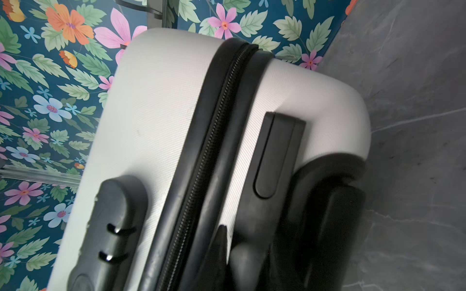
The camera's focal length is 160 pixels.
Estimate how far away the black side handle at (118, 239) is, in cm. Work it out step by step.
Physical size ≈ 3.3 cm
Opposite edges: (87, 229), (136, 245)
Size in pixels = √((136 − 87)² + (245 − 229)²) = 52 px
Depth = focal length × physical size ÷ size in pixels = 160 × 3.3 ÷ 52 = 10.2 cm
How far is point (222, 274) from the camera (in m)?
0.060
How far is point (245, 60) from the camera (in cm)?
10.8
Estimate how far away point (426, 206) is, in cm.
17.6
